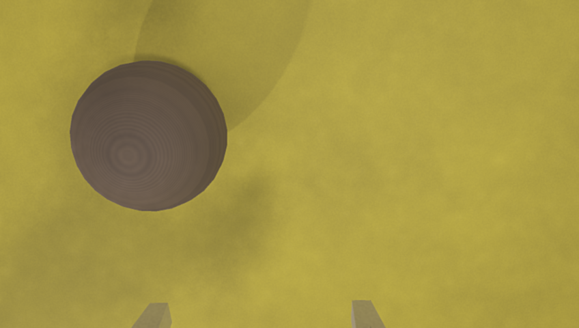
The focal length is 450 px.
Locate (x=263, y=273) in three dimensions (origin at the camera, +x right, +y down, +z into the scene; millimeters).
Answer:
(-15, 63, 260)

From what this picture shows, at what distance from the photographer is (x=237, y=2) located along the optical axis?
219mm

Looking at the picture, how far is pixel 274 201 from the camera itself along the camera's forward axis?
248 millimetres

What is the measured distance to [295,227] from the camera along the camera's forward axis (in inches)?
9.93

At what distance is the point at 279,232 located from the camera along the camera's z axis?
0.830 ft

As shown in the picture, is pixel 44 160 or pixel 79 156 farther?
pixel 44 160

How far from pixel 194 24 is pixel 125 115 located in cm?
7.4

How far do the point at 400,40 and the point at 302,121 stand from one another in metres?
0.063

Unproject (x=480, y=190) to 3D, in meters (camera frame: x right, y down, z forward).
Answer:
(0.105, 0.015, 0.248)

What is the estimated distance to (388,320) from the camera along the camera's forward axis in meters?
0.270

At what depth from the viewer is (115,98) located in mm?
172

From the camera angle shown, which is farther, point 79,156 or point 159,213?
point 159,213

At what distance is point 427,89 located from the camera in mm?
232

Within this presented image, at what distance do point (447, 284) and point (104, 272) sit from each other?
0.651 ft

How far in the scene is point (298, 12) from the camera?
0.221 metres

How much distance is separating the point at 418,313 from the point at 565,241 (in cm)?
9.3

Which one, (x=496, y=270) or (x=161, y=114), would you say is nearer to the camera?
(x=161, y=114)
